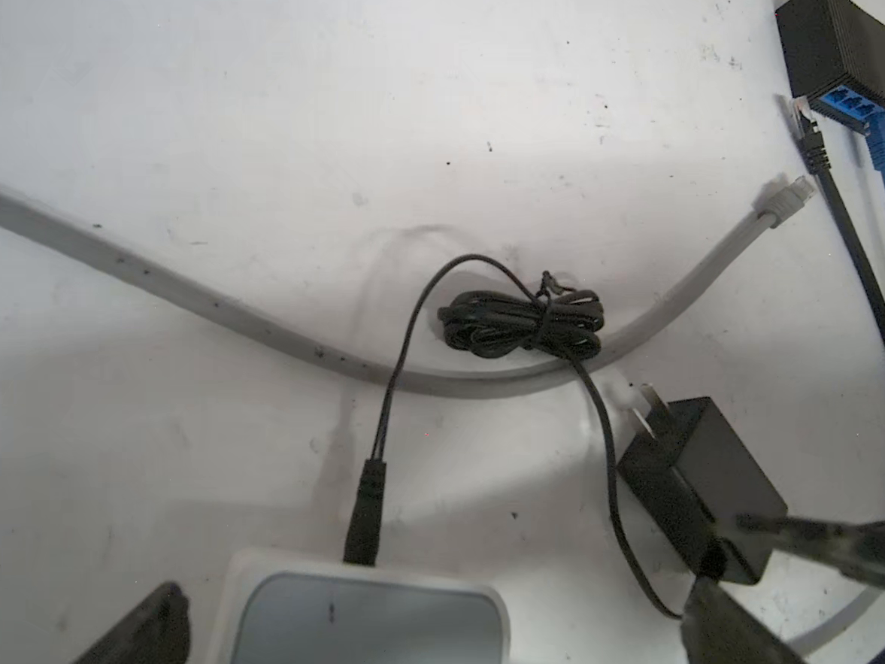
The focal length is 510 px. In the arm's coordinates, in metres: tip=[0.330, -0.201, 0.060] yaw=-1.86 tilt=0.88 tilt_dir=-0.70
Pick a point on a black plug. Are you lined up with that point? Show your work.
Black plug: pixel (810, 144)
Going straight down, the gripper lands at: (371, 583)
Gap right in the picture ≈ 0.271 m
Gap up in the picture ≈ 0.201 m
Picture right, in the arm's axes = (cos(yaw), sin(yaw)) = (cos(-1.86), sin(-1.86)) = (-0.285, -0.958)
Picture up, in the arm's axes = (-sin(yaw), cos(yaw)) = (0.958, -0.285)
Move = gap right × picture right + gap up × picture up = 0.271 × (-0.285, -0.958) + 0.201 × (0.958, -0.285) = (0.115, -0.317) m
New position = tip + move = (0.330, -0.201) + (0.115, -0.317) = (0.445, -0.518) m
Distance to move = √(0.115² + (-0.317)²) = 0.337 m
Lined up (within 0.02 m)? 0.337 ≥ 0.02, so no
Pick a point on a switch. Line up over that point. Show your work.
Switch: pixel (860, 53)
Going straight down, the gripper lands at: (371, 583)
Gap right in the picture ≈ 0.306 m
Gap up in the picture ≈ 0.258 m
Picture right, in the arm's axes = (cos(yaw), sin(yaw)) = (cos(-1.86), sin(-1.86)) = (-0.285, -0.958)
Picture up, in the arm's axes = (-sin(yaw), cos(yaw)) = (0.958, -0.285)
Move = gap right × picture right + gap up × picture up = 0.306 × (-0.285, -0.958) + 0.258 × (0.958, -0.285) = (0.160, -0.367) m
New position = tip + move = (0.330, -0.201) + (0.160, -0.367) = (0.490, -0.568) m
Distance to move = √(0.160² + (-0.367)²) = 0.400 m
Already lined up (within 0.02 m)? 0.400 ≥ 0.02, so no
